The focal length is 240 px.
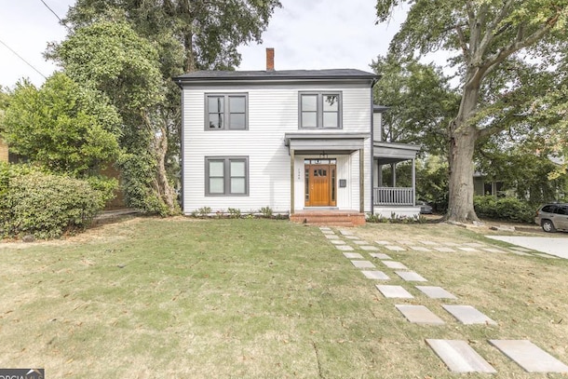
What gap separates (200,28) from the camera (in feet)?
53.3

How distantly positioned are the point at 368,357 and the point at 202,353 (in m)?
1.47

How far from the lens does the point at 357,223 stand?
33.4 feet

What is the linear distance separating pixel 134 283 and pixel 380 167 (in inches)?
533

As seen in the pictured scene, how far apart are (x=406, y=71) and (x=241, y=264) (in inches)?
926

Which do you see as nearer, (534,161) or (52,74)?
(52,74)

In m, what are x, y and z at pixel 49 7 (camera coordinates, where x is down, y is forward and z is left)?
(-8.48, 11.36, 10.95)

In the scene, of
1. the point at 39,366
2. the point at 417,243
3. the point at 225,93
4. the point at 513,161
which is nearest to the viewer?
the point at 39,366

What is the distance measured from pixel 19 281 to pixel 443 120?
67.9ft

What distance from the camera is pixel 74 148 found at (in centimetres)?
768

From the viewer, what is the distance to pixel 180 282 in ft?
12.1

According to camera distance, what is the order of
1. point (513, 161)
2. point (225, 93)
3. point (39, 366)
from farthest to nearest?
1. point (513, 161)
2. point (225, 93)
3. point (39, 366)

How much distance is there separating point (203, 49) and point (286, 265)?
1834cm

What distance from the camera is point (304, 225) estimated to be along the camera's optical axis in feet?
30.9

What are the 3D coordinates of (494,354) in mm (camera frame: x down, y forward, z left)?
(1507, 2239, -1926)

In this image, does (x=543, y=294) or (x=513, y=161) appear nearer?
(x=543, y=294)

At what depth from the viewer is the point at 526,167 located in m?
14.3

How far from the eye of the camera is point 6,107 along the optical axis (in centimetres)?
799

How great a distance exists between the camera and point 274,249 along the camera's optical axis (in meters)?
5.80

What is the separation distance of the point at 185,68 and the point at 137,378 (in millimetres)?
17742

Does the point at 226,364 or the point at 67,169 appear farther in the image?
the point at 67,169

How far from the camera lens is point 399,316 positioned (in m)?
2.89

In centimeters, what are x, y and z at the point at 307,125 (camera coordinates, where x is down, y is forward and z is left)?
(-306, 1165, -113)
